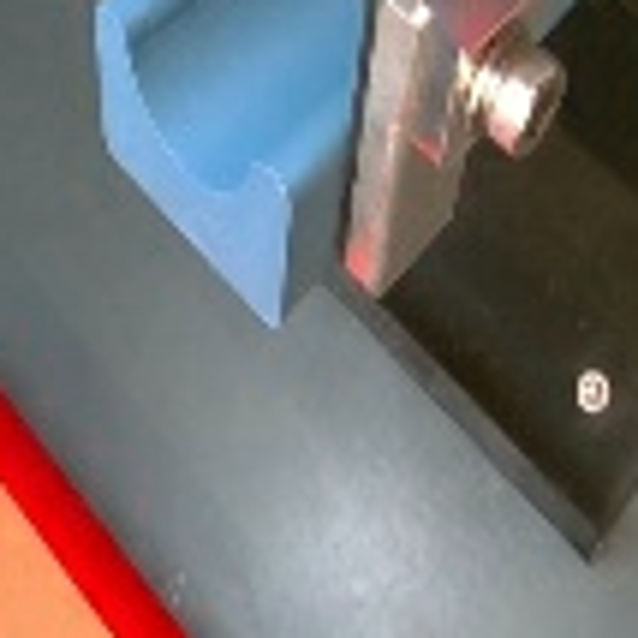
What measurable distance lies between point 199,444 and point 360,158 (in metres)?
0.219

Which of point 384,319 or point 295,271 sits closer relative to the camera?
point 295,271

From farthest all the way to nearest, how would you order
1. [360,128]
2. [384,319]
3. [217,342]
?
[217,342] → [384,319] → [360,128]

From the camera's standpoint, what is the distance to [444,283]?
31.3 cm

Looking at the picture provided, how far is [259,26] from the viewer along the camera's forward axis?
148 mm

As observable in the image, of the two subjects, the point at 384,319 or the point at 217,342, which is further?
the point at 217,342

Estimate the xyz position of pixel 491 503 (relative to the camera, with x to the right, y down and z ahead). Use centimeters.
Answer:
(5.5, 4.5, 30.8)

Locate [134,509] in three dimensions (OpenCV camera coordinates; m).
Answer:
(-0.068, 0.053, 0.339)

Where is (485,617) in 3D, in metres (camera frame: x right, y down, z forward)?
(0.052, 0.071, 0.304)

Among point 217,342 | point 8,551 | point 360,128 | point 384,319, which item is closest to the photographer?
point 360,128

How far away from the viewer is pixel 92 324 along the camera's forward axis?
1.159ft

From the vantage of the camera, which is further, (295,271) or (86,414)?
(86,414)

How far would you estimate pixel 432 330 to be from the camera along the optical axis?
0.312 m

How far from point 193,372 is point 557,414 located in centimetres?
12.7

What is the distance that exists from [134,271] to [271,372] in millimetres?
63

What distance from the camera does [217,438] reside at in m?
0.335

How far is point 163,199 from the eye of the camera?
14.6 centimetres

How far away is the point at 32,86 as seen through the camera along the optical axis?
0.374 metres

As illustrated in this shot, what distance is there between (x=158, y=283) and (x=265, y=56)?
0.686ft

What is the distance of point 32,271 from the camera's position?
1.190 ft

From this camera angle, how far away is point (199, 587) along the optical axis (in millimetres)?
329

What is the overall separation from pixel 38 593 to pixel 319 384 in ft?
0.353

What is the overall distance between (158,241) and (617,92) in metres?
0.165
